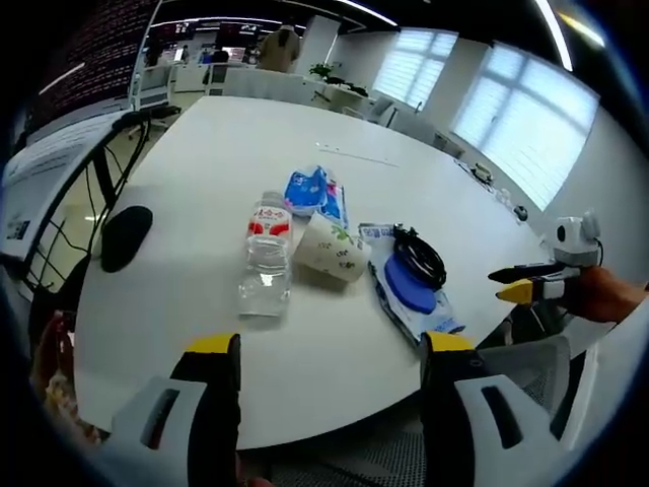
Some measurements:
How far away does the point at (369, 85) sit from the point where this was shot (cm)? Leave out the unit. 358.3
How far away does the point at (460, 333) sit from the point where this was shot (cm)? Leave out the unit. 26.9
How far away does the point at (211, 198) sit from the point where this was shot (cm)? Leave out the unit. 29.3
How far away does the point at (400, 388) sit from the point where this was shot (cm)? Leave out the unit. 18.9
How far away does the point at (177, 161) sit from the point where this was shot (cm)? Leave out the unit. 32.7
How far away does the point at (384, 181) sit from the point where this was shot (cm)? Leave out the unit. 53.8
